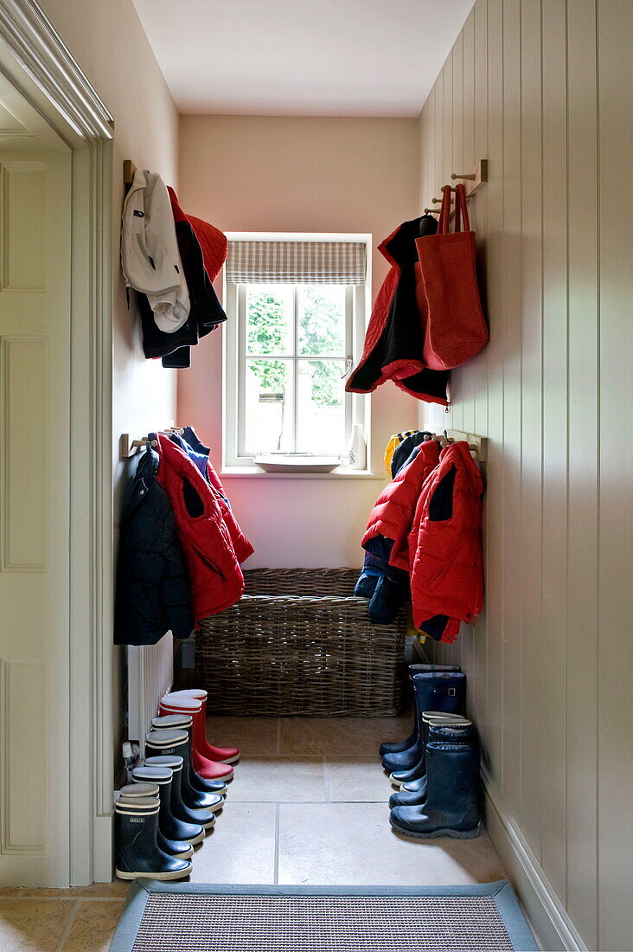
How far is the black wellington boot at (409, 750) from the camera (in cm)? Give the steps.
Endpoints: (447, 667), (403, 772)
Physical size: about 37.5 cm
Size in pixels = sqrt((447 - 403)^2 + (772 - 667)^2) = 114 px
Focal length: about 810 px
Depth = focal length * physical size / size in pixels = 810 * 37.5 / 114 = 266.4 cm
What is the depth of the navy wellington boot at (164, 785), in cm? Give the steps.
Endpoints: (149, 766), (193, 845)
Physical size: about 26.0 cm
Size in pixels = sqrt((193 - 149)^2 + (845 - 766)^2) = 90 px
Depth = focal length * physical size / size in pixels = 810 * 26.0 / 90 = 234.0 cm
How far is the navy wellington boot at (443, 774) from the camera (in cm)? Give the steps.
Endpoints: (436, 726), (436, 838)
Physical size: about 32.9 cm
Size in pixels = 838 - 726 = 112 px
Depth = focal length * physical size / size in pixels = 810 * 32.9 / 112 = 237.9 cm
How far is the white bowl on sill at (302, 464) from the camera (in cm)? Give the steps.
Endpoints: (254, 463), (340, 463)
Physical size: about 39.1 cm
Size in pixels = 340 - 254 = 86 px
Depth = focal length * physical size / size in pixels = 810 * 39.1 / 86 = 368.3 cm
